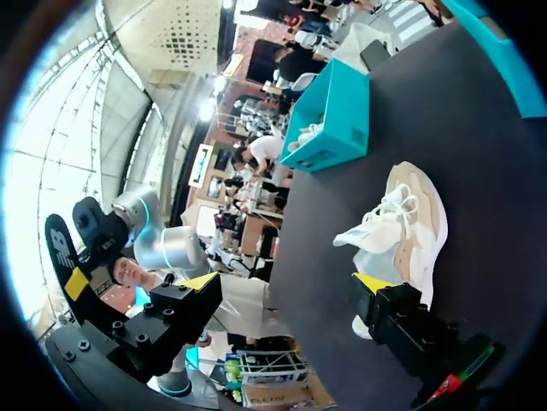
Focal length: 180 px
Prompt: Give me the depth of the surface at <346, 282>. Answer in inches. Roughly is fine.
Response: about 16 inches

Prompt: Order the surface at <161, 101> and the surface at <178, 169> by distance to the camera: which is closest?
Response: the surface at <161, 101>

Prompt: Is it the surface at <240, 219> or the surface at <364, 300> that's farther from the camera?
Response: the surface at <240, 219>

